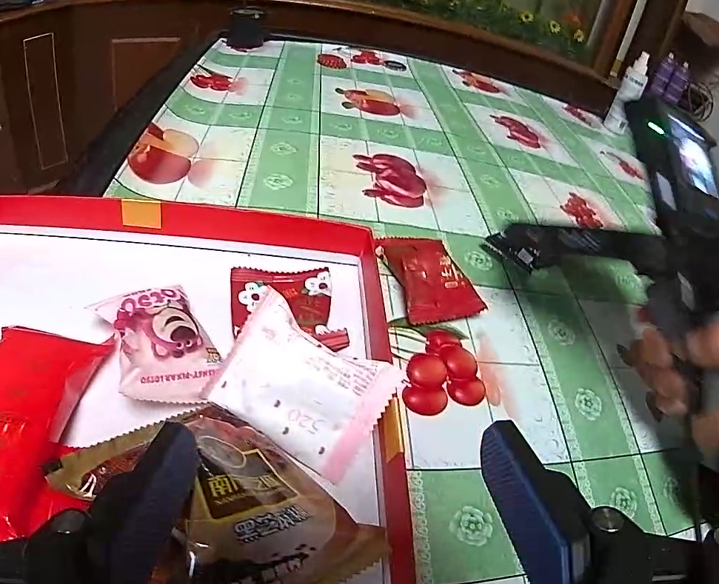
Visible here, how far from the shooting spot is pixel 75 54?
108.8 centimetres

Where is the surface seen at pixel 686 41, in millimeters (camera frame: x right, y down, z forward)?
(1276, -974, 1227)

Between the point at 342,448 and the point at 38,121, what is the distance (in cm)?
153.2

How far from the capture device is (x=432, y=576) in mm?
166

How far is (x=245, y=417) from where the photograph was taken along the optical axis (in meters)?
0.174

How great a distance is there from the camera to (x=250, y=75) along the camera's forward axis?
518 mm

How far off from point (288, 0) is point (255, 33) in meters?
0.677

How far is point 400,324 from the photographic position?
0.270m

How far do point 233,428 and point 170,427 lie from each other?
59 mm

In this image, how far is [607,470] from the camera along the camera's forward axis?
221mm

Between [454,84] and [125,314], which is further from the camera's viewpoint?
[454,84]

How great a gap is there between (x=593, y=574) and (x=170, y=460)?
0.295 ft

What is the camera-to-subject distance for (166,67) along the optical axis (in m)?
0.503

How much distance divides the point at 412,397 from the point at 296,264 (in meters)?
0.099

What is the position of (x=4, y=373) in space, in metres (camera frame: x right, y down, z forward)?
(-0.149, 0.033, 0.147)

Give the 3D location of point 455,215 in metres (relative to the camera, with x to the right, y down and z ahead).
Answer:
(0.080, -0.064, 0.371)

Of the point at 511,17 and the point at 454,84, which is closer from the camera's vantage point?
the point at 454,84

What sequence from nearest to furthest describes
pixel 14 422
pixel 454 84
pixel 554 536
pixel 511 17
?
pixel 554 536, pixel 14 422, pixel 454 84, pixel 511 17

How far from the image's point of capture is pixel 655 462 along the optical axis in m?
0.230

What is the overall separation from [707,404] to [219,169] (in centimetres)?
38.2

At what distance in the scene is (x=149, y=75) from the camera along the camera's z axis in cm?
120.6

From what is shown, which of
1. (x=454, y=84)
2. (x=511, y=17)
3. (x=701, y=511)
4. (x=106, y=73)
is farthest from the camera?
(x=511, y=17)

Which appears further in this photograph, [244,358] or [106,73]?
[106,73]
